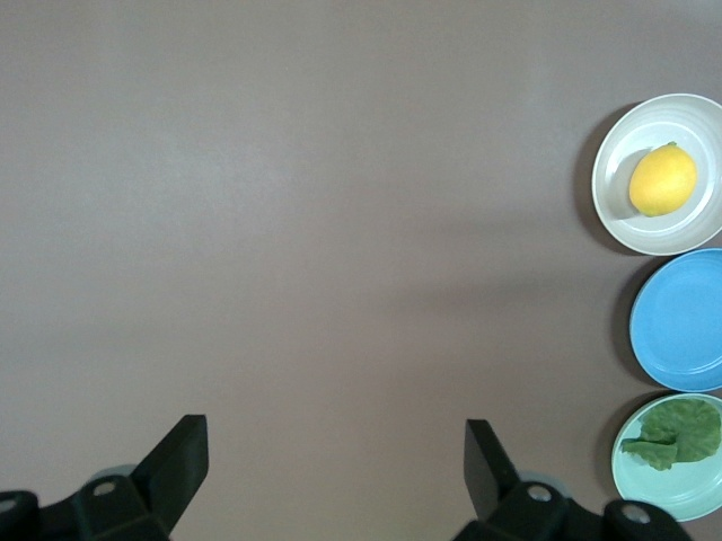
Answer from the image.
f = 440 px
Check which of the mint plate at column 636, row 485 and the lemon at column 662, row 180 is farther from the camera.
The mint plate
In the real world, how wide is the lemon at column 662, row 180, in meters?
0.069 m
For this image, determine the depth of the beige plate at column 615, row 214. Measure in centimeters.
55.7 cm
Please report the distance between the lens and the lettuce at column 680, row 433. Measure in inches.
23.9 in
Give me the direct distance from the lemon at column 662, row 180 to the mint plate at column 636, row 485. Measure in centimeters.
43.0 cm
